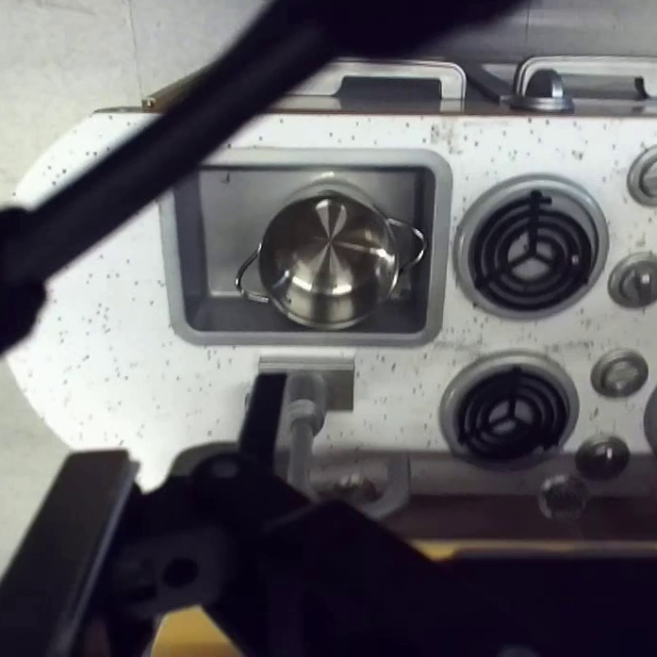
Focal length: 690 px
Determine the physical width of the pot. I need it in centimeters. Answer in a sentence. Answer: For the pot, the width is 13.0 cm.
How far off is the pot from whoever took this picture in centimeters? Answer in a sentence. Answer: The distance from the camera to the pot is 63.9 cm.
